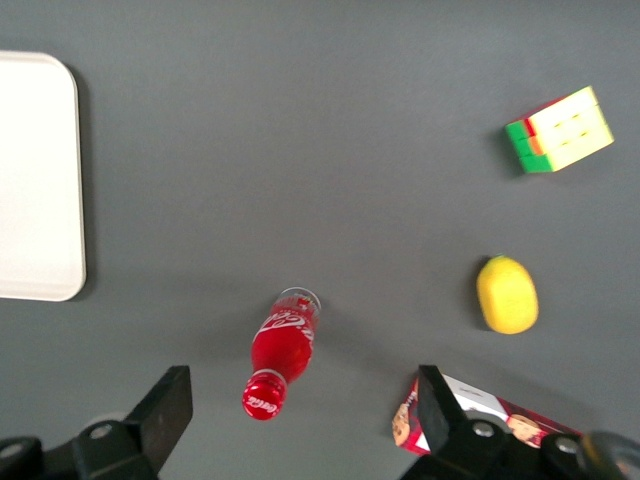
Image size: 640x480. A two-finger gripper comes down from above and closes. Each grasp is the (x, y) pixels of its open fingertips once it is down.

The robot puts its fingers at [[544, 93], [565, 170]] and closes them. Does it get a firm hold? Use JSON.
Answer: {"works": true}

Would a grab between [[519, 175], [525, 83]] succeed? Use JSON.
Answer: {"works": false, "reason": "slips"}

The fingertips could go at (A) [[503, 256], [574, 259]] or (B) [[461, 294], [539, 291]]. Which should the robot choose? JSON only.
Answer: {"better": "B", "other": "finger_hits_object"}

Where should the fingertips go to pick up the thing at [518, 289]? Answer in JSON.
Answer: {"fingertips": [[460, 299], [541, 285]]}

